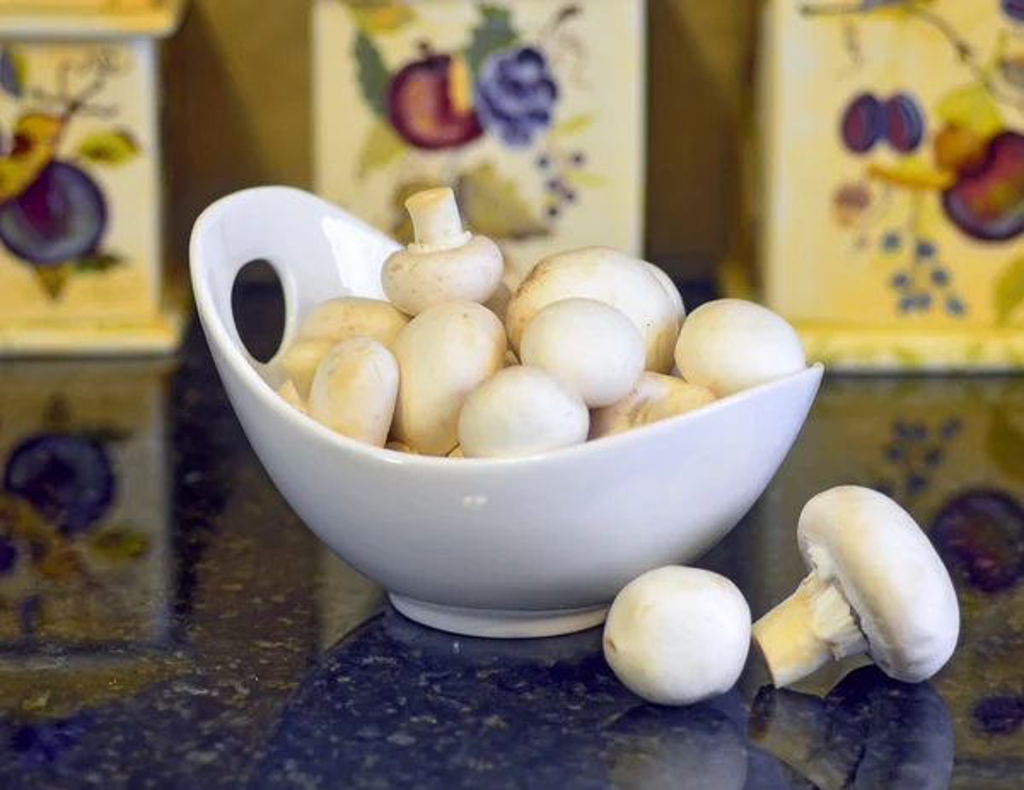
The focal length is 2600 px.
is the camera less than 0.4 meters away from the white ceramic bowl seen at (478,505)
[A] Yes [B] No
[B] No
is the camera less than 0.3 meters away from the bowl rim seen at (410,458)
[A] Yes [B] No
[B] No
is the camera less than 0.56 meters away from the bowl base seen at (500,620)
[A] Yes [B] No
[B] No
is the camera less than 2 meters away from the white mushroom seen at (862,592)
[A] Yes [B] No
[A] Yes
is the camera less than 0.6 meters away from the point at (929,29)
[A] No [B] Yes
[A] No
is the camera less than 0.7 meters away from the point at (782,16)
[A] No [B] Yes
[A] No
